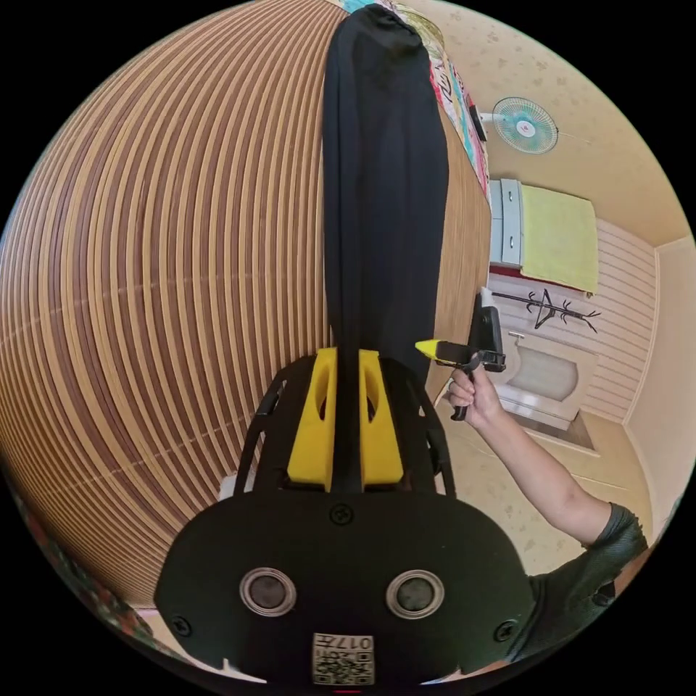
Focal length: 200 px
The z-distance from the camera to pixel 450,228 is 40.7 cm.
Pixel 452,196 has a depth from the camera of 38.1 cm.
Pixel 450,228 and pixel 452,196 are 9.6 cm apart.
